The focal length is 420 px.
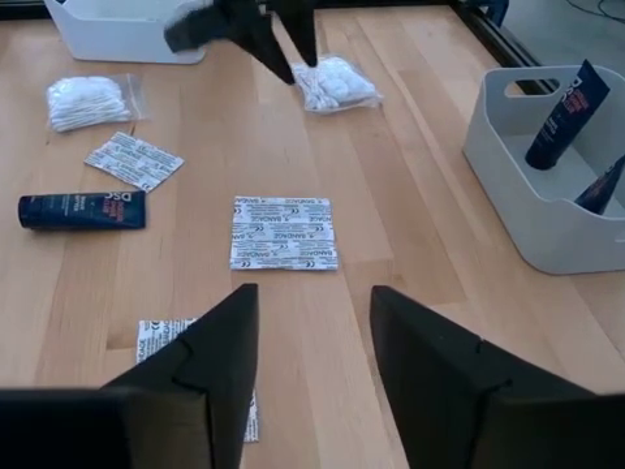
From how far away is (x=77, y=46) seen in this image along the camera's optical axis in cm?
51.7

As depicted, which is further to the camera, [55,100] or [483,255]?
[55,100]

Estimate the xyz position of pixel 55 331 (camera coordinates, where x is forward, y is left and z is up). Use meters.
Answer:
(0.299, 0.192, -0.072)

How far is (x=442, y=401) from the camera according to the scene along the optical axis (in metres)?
0.073

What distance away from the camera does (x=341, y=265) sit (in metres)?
0.361

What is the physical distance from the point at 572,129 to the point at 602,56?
256.3cm

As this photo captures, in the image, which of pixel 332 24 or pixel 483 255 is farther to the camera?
pixel 332 24

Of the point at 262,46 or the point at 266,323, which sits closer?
the point at 266,323

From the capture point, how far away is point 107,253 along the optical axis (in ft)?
1.137

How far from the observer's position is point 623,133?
425 millimetres

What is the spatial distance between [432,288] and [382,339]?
26.9 centimetres

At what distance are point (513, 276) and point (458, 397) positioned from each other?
0.334 meters

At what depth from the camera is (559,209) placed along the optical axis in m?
0.327

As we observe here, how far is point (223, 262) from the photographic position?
35.1 centimetres

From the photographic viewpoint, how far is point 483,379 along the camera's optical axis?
6.4cm

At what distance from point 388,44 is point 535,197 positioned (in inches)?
14.25

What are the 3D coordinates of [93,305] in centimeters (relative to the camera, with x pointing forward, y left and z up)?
(31.6, 17.1, -5.5)

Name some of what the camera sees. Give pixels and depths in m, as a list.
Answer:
- grey tray (516,207): 0.376 m
